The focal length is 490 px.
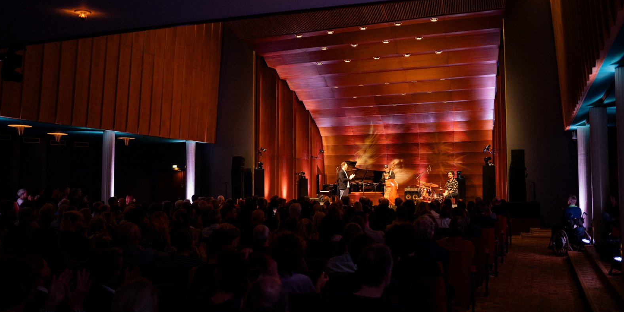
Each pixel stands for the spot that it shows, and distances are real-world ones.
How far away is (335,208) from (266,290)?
13.9 feet

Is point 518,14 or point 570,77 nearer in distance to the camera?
point 570,77

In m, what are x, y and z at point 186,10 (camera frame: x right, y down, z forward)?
(-1.32, -1.54, 5.17)

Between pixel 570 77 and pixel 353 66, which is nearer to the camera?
pixel 570 77

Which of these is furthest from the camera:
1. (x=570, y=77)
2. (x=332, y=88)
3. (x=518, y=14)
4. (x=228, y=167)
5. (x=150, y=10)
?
(x=332, y=88)

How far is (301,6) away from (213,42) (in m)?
13.0

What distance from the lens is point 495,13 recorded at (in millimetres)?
15808

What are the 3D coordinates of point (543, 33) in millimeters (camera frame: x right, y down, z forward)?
(6943, -3681, 14469)

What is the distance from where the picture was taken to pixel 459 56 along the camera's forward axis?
18491 mm

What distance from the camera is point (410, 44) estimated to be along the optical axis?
17924 mm

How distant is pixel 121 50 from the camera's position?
1326 cm

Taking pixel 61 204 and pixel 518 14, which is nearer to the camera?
pixel 61 204

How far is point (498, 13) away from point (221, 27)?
9.70 metres

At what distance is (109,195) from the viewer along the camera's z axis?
13.4 metres

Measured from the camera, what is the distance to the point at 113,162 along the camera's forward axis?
528 inches

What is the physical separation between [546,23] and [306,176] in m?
12.5

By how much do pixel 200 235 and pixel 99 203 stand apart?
2.49 m

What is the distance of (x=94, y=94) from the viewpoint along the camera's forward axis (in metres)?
12.5

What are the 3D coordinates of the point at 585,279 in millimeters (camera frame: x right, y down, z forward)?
(3959, 1790, 7015)

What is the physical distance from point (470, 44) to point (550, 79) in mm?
3821

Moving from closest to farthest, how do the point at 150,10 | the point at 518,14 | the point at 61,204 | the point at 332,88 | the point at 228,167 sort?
1. the point at 150,10
2. the point at 61,204
3. the point at 518,14
4. the point at 228,167
5. the point at 332,88

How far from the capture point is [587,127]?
12096mm

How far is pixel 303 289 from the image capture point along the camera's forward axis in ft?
10.2
